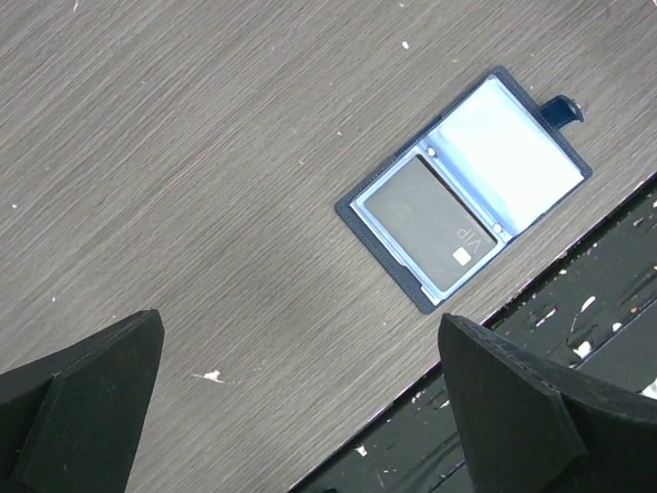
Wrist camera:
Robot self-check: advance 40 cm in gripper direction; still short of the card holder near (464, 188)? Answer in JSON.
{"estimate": false}

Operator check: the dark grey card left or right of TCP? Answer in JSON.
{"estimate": "right"}

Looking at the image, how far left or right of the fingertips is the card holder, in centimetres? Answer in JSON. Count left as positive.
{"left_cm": -11.4}

